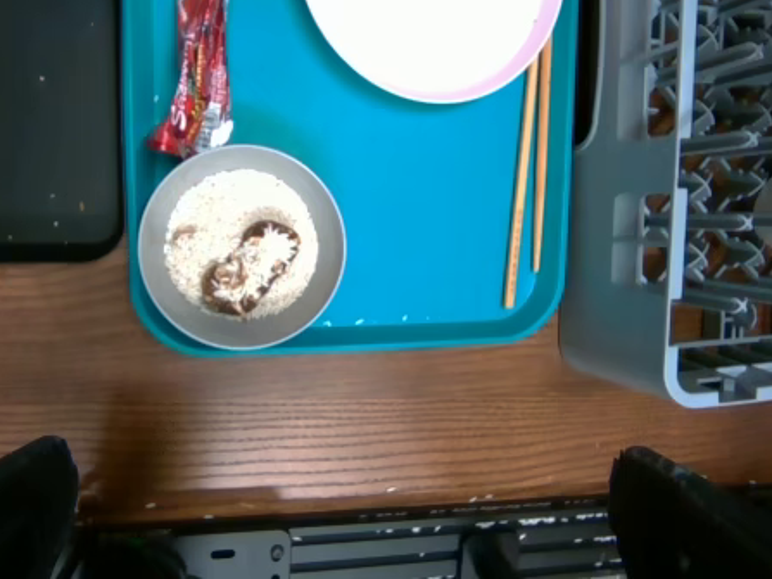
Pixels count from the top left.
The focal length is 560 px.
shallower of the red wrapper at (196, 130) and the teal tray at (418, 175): The red wrapper.
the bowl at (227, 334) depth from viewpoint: 33.8 centimeters.
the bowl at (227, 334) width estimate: 12.1 centimeters.
